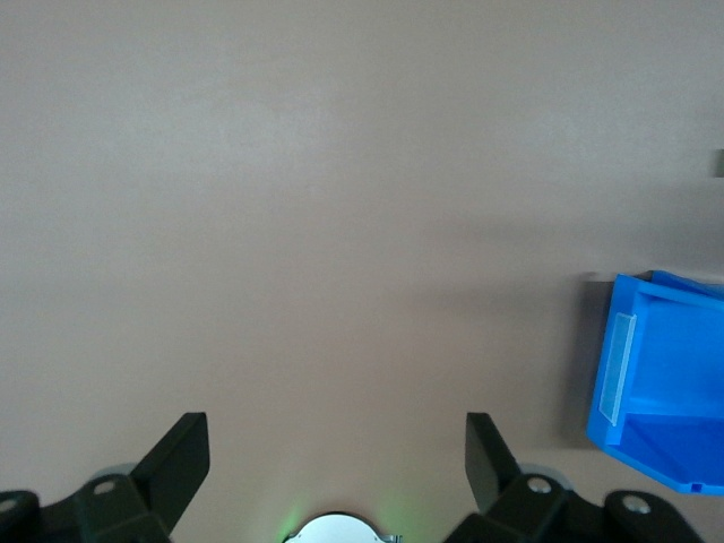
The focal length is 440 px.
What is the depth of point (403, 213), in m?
0.603
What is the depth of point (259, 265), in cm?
62.8
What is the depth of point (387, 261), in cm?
61.9
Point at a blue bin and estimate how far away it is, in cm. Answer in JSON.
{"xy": [657, 407], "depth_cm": 64.5}
